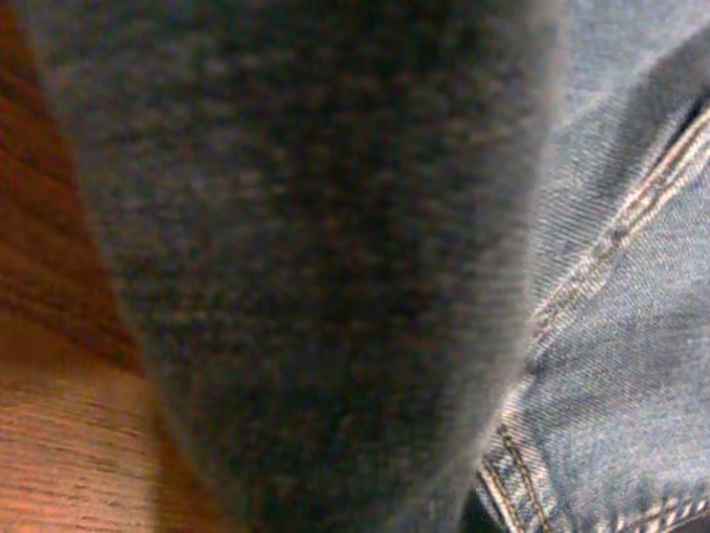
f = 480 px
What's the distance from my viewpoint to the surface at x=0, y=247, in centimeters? Roughly 7 cm
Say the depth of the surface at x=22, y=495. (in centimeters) Roughly 8 cm
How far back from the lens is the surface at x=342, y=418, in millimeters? Roughly 73 mm
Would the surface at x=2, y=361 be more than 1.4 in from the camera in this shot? Yep
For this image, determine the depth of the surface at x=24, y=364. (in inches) Roughly 3 in
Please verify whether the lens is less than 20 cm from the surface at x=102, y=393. Yep
